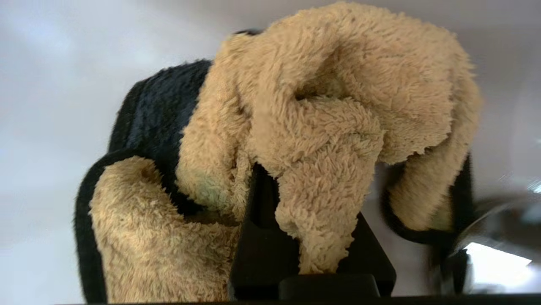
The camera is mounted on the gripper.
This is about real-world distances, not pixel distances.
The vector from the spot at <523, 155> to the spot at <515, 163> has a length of 0.4 centimetres.
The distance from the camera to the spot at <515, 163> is 10.4 centimetres.
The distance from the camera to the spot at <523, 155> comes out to 10.4 centimetres.
